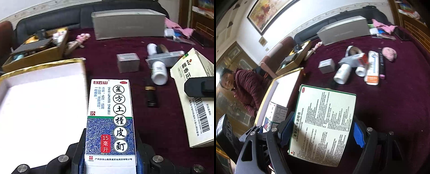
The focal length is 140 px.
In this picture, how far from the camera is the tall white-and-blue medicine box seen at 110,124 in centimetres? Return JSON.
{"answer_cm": 9.9}

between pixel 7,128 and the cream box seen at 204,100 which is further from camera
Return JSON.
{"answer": "pixel 7,128"}

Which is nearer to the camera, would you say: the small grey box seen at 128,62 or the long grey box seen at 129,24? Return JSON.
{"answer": "small grey box"}

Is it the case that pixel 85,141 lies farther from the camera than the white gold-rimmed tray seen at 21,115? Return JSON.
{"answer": false}

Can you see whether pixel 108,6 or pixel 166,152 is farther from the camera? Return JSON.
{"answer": "pixel 108,6"}

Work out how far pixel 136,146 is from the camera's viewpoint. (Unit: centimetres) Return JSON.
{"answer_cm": 8.9}

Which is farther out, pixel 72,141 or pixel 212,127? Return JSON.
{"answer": "pixel 72,141"}

